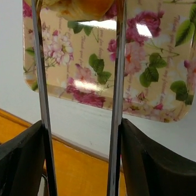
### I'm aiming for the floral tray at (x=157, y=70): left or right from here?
Right

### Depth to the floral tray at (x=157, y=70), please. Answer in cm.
About 22.0 centimetres

